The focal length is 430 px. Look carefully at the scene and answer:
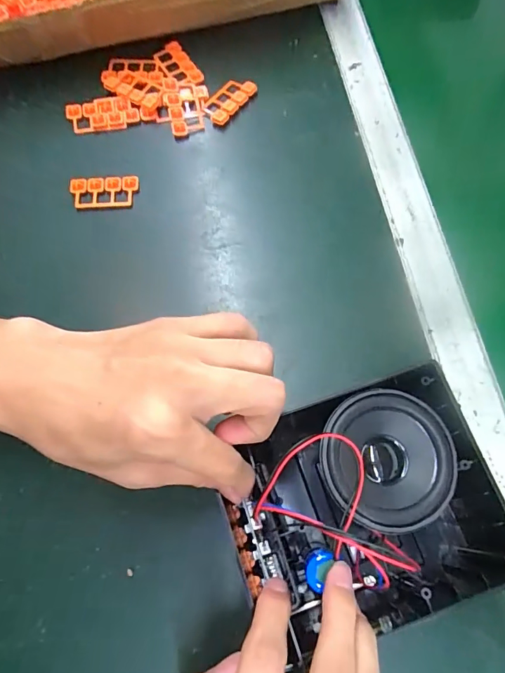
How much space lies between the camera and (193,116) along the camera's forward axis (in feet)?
1.341

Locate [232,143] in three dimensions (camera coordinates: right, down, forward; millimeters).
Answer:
(-13, -166, 408)

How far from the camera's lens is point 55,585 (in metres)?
0.269

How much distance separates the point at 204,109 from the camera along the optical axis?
0.412 metres

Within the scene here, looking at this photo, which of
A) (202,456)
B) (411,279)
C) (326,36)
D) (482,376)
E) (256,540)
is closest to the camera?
(202,456)

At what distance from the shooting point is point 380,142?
396 mm

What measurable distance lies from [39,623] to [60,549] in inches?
1.68

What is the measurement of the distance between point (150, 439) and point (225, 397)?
3.5cm

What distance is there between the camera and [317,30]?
444mm

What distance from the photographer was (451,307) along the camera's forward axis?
0.317 metres

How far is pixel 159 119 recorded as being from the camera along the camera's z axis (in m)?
0.410

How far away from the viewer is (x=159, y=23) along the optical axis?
434 mm

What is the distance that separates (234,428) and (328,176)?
0.271 metres

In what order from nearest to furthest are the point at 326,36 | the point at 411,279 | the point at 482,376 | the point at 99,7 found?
the point at 482,376, the point at 411,279, the point at 99,7, the point at 326,36

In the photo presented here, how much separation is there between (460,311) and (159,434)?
25.0 centimetres

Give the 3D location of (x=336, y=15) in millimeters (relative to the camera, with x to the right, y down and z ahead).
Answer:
(88, -309, 451)

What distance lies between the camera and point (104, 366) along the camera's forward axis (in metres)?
0.194

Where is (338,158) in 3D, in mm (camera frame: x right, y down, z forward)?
(80, -152, 391)

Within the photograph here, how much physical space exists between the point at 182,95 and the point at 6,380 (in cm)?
31.6

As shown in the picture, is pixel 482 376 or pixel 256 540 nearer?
pixel 256 540

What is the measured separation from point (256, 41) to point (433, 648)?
53.0 centimetres

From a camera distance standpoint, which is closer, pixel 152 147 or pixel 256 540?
pixel 256 540

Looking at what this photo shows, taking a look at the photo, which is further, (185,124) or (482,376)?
(185,124)
